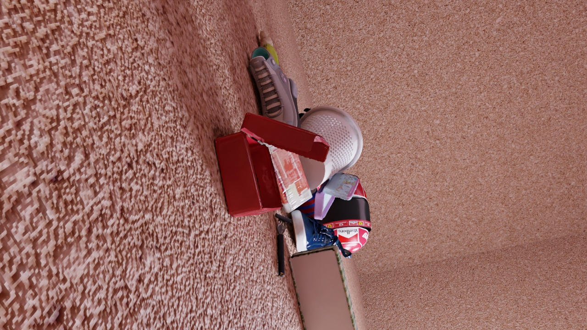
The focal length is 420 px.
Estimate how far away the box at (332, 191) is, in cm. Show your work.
Opposite edges: (313, 216), (358, 178)
Physical span ≈ 15.9 cm
Apparent span = √((358 − 313)² + (216 − 178)²) = 59 px
Depth = focal length × physical span ÷ apparent span = 420 × 15.9 ÷ 59 = 113.2 cm
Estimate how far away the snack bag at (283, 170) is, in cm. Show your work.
Opposite edges: (260, 139), (287, 212)
Physical span ≈ 17.2 cm
Apparent span = √((287 − 260)² + (212 − 139)²) = 78 px
Depth = focal length × physical span ÷ apparent span = 420 × 17.2 ÷ 78 = 92.6 cm
